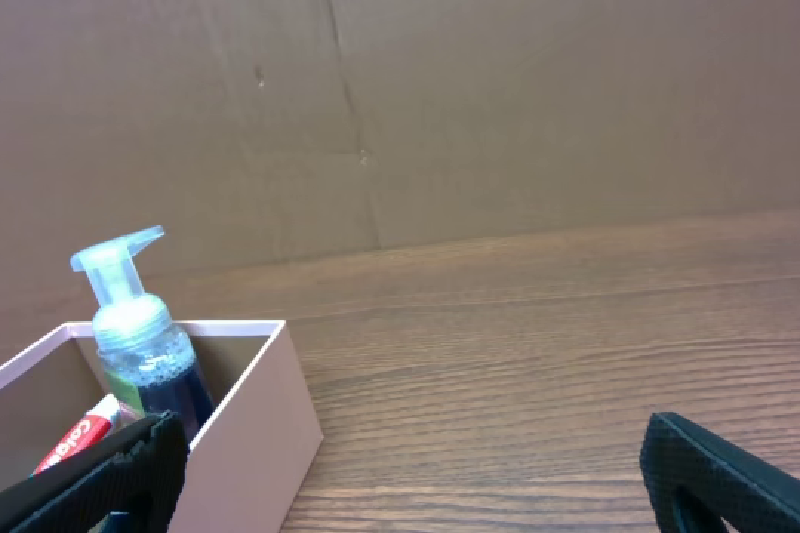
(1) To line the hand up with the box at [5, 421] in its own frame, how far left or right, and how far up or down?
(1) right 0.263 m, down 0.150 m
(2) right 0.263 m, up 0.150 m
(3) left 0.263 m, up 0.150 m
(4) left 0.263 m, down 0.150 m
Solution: 4
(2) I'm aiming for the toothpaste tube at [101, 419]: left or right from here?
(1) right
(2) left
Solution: 2
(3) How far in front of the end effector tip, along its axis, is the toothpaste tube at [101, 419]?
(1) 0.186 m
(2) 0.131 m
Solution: 1
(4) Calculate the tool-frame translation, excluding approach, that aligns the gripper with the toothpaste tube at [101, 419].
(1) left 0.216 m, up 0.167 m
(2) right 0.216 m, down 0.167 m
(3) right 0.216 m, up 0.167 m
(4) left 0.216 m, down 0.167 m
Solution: 4
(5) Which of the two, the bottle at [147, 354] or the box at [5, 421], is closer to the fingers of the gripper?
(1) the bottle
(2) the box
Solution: 1
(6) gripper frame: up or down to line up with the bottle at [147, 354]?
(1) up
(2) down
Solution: 2
